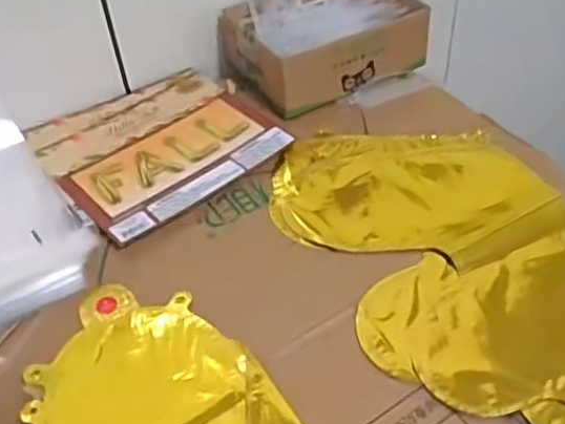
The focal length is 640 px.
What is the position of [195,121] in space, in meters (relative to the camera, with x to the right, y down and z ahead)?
(-0.086, -0.091, 0.642)

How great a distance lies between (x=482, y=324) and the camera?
0.466 m

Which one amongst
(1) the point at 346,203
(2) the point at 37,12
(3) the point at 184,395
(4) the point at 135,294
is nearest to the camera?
(3) the point at 184,395

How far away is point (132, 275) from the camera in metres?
0.516

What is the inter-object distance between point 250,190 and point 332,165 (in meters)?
0.079

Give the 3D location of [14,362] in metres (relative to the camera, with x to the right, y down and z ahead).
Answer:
(-0.189, 0.106, 0.466)

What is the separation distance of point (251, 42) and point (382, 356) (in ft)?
1.123

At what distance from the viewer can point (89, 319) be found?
487 millimetres

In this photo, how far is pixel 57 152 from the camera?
616mm

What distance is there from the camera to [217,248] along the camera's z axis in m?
0.533

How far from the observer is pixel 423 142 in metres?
0.604

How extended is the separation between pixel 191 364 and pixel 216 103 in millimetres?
305

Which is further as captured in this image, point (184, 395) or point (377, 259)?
point (377, 259)

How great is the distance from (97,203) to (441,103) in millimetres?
355

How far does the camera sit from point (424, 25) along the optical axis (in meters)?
0.659

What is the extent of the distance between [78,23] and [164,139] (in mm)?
218

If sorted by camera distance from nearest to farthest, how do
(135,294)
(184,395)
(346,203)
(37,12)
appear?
(184,395)
(135,294)
(346,203)
(37,12)

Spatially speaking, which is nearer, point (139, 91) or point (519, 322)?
point (519, 322)

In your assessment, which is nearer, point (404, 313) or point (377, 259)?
point (404, 313)

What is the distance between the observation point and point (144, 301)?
0.496m

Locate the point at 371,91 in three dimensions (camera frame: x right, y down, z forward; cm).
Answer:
(9.3, -12.7, 66.8)

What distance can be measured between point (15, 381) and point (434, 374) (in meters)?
0.287

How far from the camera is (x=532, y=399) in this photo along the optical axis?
1.381 feet
